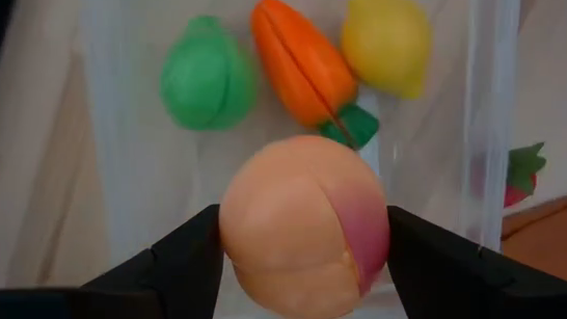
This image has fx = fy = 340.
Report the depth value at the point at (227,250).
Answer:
3.5 inches
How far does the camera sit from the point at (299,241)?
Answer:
3.3 inches
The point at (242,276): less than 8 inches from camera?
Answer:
yes
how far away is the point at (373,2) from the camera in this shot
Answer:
6.2 inches
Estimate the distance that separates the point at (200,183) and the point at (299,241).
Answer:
5.2 inches
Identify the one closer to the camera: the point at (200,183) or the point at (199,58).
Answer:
the point at (199,58)
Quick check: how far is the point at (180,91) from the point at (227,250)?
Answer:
3.2 inches
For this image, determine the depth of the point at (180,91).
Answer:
5.7 inches
